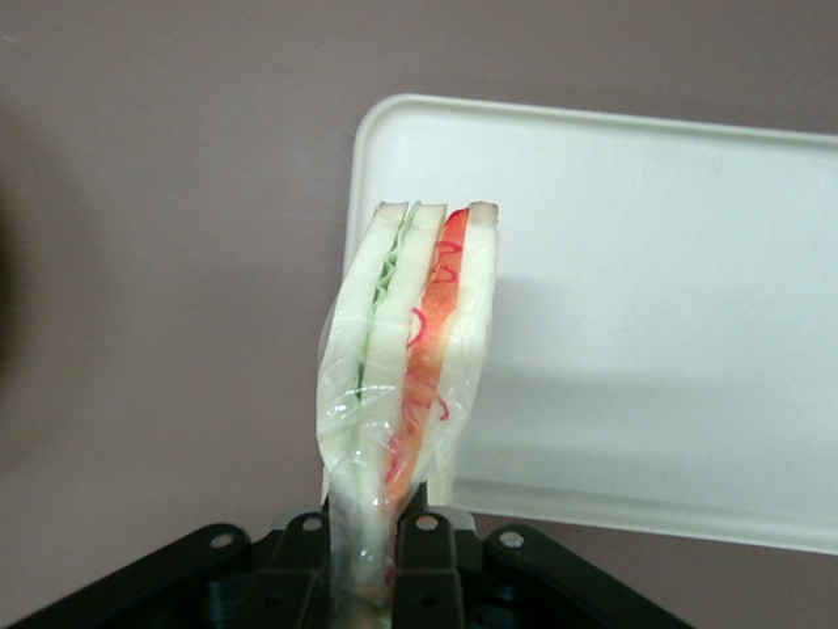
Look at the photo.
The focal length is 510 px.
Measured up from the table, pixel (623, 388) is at 0.0 in.
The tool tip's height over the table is 7.4 in.
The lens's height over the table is 13.5 in.
